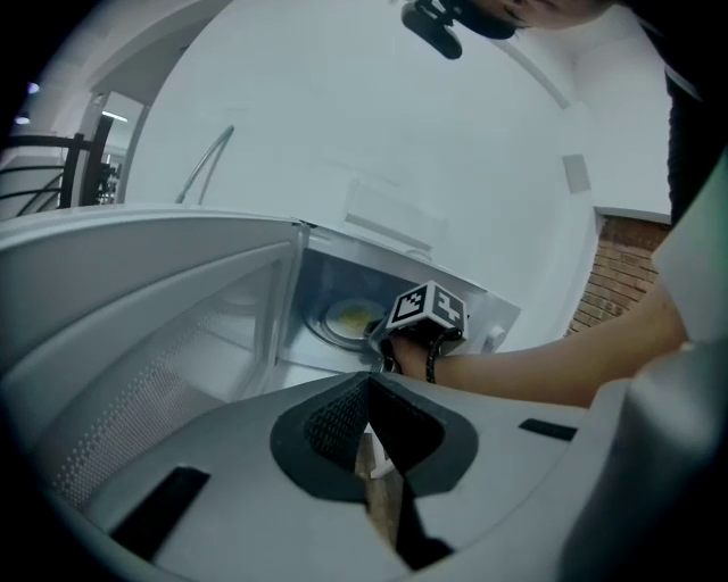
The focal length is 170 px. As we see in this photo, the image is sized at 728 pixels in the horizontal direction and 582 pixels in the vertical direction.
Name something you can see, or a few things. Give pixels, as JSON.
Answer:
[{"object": "plate", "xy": [350, 321]}]

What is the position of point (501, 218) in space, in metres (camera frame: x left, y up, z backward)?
(-0.553, 0.290, -0.570)

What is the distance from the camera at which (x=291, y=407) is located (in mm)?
62

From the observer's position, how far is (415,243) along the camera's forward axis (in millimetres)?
540

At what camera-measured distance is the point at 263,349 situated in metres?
0.208

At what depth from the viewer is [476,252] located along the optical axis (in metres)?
0.601

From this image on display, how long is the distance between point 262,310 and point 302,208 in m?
0.437

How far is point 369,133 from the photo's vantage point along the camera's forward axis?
447 millimetres

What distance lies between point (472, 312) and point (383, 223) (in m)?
0.364

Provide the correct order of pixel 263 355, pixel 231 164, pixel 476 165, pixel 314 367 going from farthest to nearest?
pixel 476 165, pixel 231 164, pixel 314 367, pixel 263 355

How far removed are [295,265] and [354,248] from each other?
0.081 metres

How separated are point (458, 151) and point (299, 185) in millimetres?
579

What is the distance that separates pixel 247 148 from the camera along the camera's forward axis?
41.4cm

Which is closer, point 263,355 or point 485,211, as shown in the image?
point 263,355

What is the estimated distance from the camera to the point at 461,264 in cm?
60.8

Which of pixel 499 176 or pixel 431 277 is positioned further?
pixel 499 176

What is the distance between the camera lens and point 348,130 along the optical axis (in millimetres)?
438

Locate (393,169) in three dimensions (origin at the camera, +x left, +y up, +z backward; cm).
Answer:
(-8.7, 39.0, -49.1)
